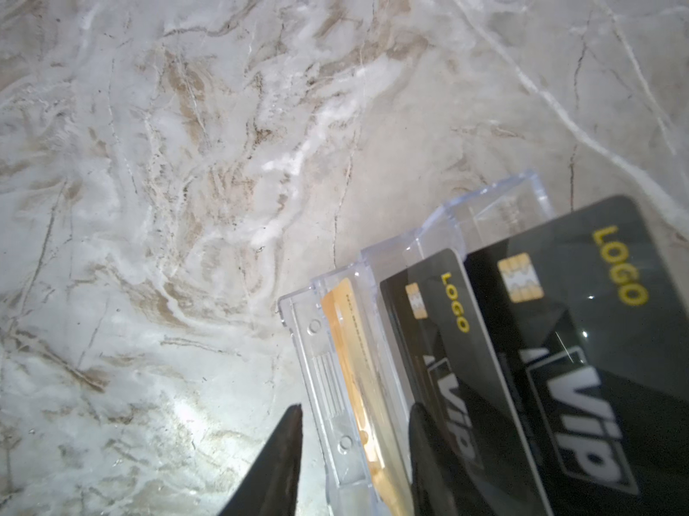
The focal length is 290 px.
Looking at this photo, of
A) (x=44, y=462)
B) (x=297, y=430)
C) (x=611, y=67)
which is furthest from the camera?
(x=44, y=462)

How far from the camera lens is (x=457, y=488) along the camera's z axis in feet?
0.204

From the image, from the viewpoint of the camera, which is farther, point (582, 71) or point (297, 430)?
point (582, 71)

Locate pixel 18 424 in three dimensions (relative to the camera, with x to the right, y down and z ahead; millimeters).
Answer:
(-210, 100, 196)

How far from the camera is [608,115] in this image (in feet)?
0.520

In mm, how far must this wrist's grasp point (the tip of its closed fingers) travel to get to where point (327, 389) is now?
74

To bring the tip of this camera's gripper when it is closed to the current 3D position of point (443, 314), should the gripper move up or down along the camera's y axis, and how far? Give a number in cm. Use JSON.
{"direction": "up", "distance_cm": 3.5}

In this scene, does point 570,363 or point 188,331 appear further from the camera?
point 188,331

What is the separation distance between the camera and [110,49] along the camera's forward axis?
8.73 inches

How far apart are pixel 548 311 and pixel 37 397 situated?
11.34 inches

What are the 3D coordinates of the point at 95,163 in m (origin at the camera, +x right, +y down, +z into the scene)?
(-0.175, -0.063, 0.211)

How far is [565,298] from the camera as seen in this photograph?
0.065 metres

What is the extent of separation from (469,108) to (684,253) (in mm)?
135

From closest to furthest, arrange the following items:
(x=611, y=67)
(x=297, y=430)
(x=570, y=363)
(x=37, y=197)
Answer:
(x=570, y=363), (x=297, y=430), (x=611, y=67), (x=37, y=197)

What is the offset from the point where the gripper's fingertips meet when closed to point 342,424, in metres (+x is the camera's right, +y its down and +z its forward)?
(-0.006, 0.036, 0.066)

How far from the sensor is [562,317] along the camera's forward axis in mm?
66

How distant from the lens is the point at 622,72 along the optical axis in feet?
0.525

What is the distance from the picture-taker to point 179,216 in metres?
0.195

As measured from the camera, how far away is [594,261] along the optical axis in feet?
0.195

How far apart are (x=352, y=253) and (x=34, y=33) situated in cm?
30.2

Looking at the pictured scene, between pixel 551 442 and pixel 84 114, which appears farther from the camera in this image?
pixel 84 114

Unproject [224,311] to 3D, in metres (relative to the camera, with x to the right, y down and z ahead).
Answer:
(-0.074, 0.031, 0.182)

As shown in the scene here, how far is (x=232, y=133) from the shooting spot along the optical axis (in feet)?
0.644

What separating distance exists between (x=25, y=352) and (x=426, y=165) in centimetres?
28.6

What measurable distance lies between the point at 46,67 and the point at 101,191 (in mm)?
112

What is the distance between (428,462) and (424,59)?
0.656ft

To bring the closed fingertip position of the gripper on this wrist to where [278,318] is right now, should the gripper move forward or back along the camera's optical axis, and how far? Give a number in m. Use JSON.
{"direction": "forward", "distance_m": 0.080}
